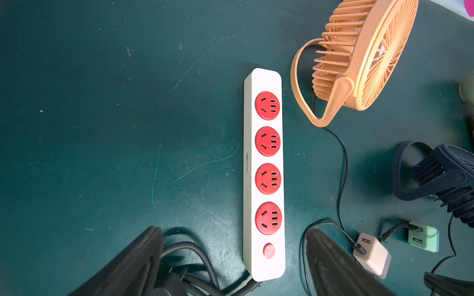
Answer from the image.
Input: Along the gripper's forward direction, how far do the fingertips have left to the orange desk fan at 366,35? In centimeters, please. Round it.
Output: 13 cm.
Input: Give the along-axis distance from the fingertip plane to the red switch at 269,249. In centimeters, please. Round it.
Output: 6 cm.
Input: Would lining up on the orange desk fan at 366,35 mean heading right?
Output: Yes.
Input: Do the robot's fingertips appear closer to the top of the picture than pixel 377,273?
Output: Yes.
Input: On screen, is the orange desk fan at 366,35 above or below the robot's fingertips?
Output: Above.
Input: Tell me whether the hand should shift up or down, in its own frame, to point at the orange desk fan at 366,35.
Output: Up.
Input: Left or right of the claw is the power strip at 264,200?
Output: Right.
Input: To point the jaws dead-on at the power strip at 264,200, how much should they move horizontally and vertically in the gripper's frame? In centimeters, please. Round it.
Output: 4 cm to the right, 6 cm down.
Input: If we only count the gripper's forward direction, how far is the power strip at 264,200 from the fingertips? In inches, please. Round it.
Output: 3 in.
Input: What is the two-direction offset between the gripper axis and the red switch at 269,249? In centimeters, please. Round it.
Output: 4 cm to the right, 10 cm down.
